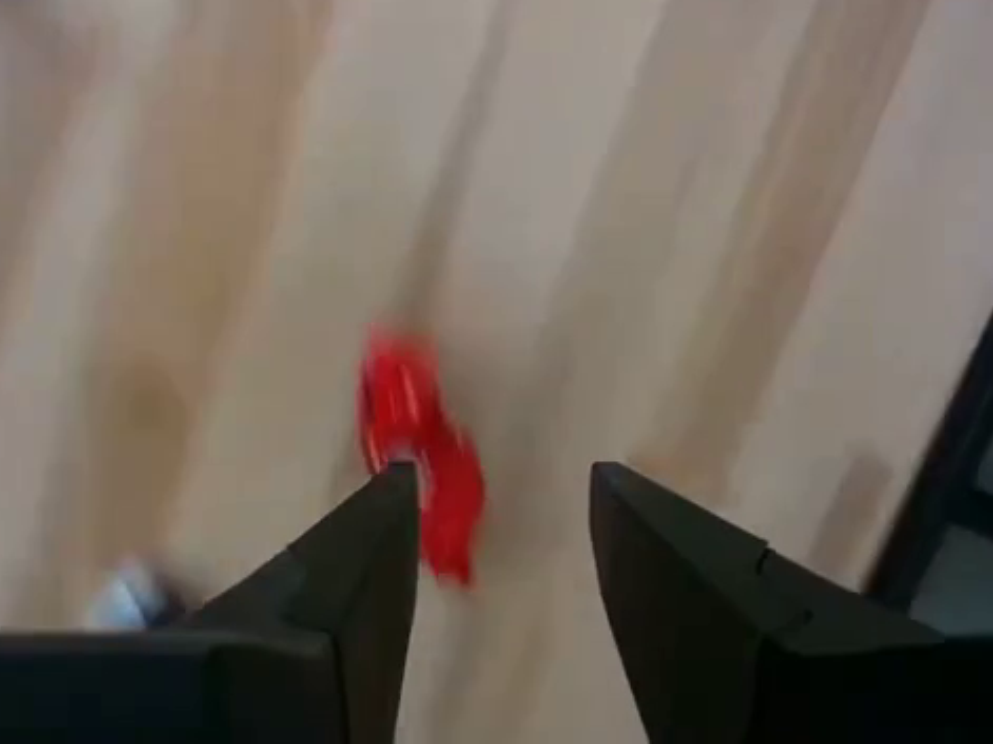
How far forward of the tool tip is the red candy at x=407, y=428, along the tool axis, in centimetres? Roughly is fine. The red candy at x=407, y=428 is 8 centimetres ahead.
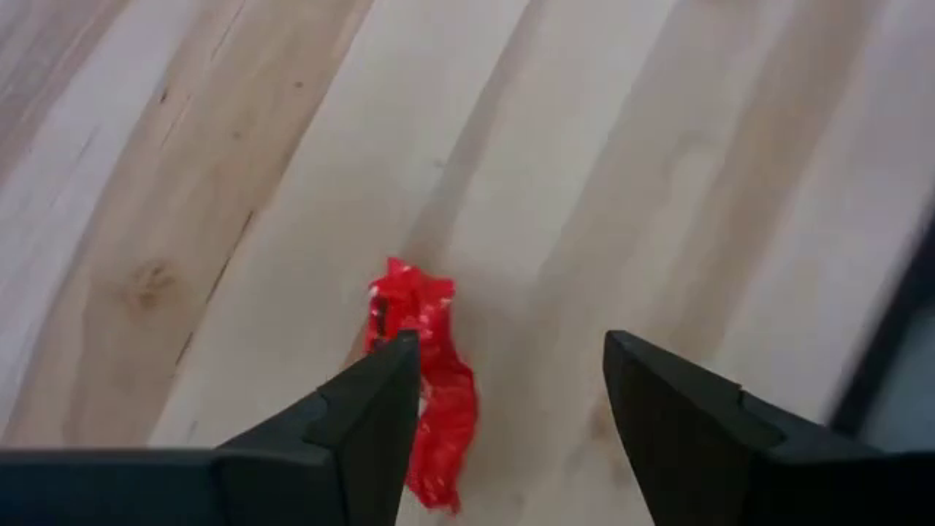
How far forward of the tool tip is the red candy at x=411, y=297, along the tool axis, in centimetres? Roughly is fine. The red candy at x=411, y=297 is 3 centimetres ahead.
